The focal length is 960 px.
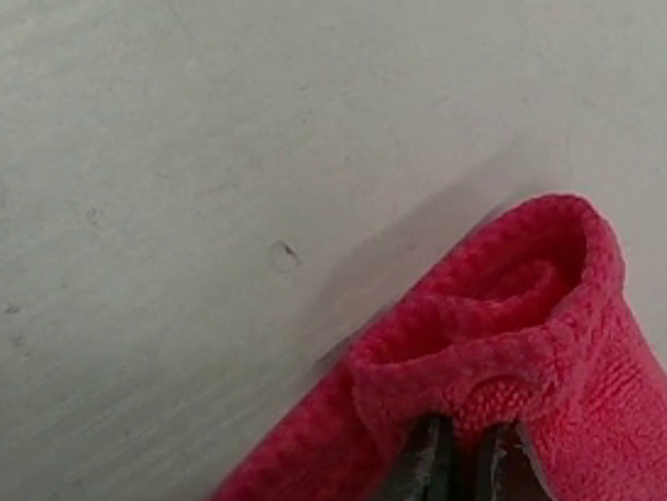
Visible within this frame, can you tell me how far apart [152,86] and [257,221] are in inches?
0.94

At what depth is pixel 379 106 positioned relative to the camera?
0.156 metres

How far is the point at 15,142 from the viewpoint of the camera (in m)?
0.130

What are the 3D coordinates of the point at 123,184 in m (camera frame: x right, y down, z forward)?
(-0.027, -0.009, 0.137)

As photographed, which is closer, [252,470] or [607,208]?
[252,470]

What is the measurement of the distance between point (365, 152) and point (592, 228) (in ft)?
0.127

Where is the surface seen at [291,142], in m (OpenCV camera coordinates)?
(-0.006, -0.016, 0.149)

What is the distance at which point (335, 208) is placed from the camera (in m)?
0.153

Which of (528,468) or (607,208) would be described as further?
(607,208)

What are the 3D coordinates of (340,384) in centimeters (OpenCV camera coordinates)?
(0.1, 2.1, 15.0)

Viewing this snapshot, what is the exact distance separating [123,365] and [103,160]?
0.091ft

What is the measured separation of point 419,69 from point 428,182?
0.019m

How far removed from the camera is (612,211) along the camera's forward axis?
0.602 feet

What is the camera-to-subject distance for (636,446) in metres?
0.154

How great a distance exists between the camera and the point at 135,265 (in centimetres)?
13.8

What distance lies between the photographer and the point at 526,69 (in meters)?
0.172

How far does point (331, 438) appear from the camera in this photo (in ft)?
0.478

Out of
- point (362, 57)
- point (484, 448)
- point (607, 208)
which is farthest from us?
point (607, 208)

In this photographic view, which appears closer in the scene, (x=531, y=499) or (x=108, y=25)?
(x=531, y=499)

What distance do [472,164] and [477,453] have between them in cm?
5.8

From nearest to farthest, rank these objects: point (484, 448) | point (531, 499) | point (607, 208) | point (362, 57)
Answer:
1. point (531, 499)
2. point (484, 448)
3. point (362, 57)
4. point (607, 208)

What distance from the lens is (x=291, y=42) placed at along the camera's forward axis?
148 millimetres

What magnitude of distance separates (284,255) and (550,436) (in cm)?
4.9
